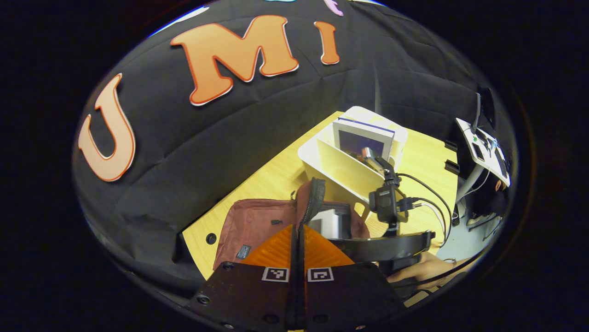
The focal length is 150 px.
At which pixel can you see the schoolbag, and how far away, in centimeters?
[257, 225], 34.2 centimeters

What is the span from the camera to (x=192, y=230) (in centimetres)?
46.5

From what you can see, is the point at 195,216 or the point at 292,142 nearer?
the point at 195,216

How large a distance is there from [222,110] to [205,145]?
0.387 feet

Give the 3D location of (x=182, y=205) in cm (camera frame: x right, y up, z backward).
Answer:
(-39.4, -14.5, -39.6)

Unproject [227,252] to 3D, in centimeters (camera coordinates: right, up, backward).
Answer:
(-17.0, -24.0, -29.0)

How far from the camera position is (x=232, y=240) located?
1.045 ft

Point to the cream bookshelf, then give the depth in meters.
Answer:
(340, 168), 0.404 meters

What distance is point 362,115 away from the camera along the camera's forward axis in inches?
17.79

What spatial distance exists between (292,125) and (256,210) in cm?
40.7

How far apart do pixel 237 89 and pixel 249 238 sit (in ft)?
1.465

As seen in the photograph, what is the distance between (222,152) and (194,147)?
0.326ft

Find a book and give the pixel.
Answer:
(327, 223)

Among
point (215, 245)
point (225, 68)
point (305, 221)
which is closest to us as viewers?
point (305, 221)

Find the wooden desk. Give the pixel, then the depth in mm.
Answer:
(271,177), 572 mm

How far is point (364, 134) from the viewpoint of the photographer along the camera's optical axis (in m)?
0.304

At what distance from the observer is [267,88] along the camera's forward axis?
392mm

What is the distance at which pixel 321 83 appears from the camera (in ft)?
1.786

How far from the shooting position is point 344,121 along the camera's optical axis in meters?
0.335

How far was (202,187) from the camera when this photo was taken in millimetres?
429

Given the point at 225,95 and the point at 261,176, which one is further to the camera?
the point at 261,176
